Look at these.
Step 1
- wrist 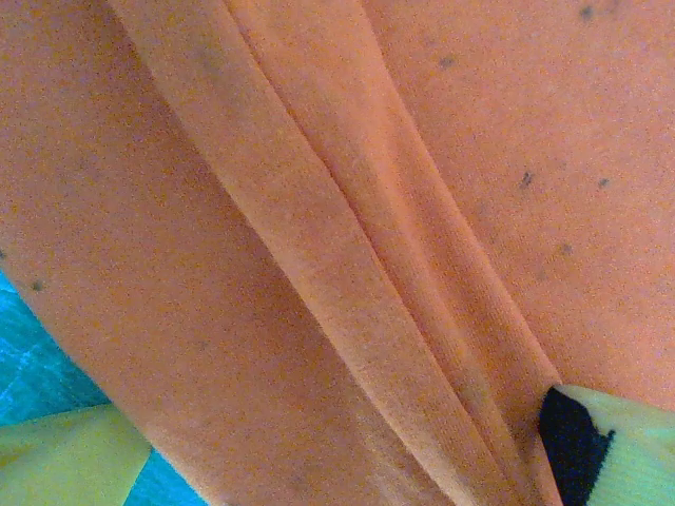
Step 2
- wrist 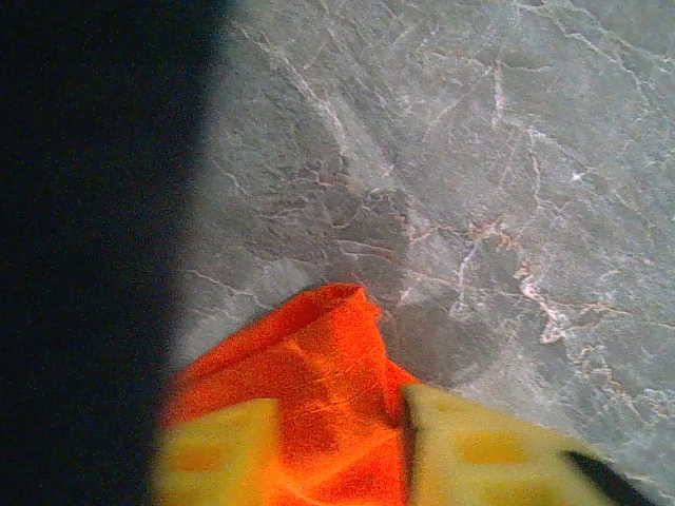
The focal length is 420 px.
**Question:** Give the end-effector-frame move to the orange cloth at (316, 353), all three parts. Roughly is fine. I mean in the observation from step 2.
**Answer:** Approximately 5 mm to the left, 6 mm up and 11 mm forward.

